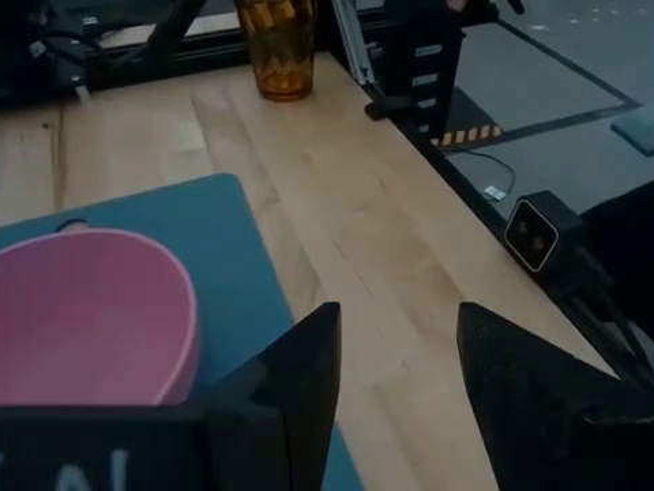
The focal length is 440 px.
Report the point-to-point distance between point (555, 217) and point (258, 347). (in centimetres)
~22.2 centimeters
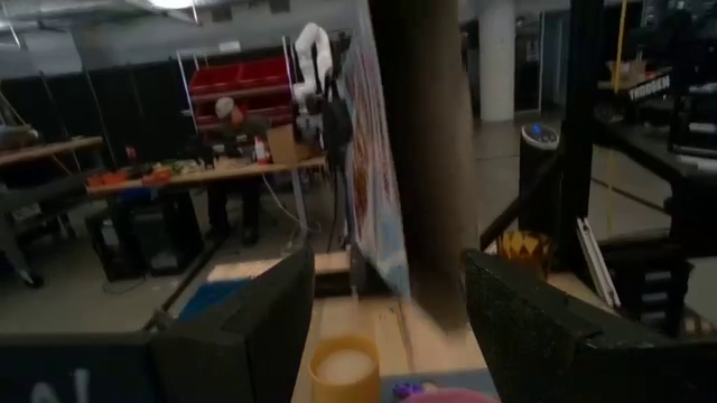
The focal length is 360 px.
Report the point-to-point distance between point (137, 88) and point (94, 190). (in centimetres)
~180.1 centimeters
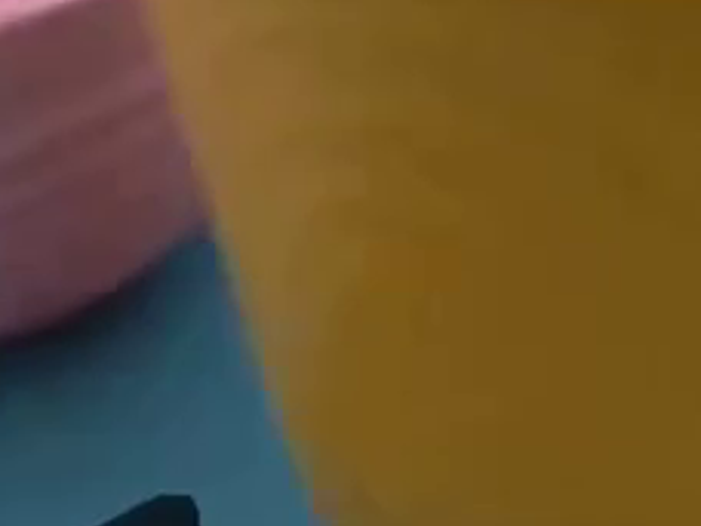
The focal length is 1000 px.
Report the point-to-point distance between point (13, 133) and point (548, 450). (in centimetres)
~8.6 centimeters
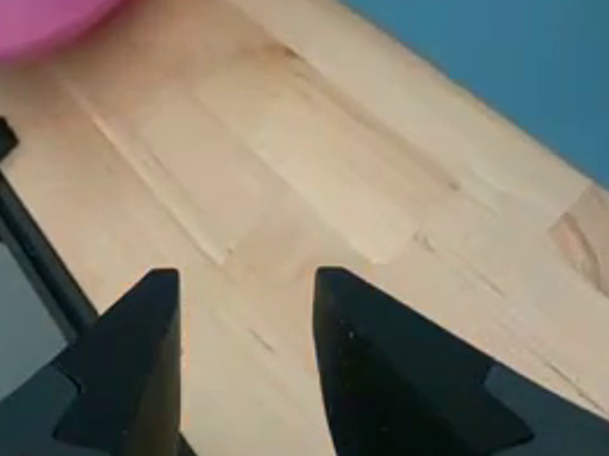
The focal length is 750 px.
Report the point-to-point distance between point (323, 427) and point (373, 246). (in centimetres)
~7.1 centimeters
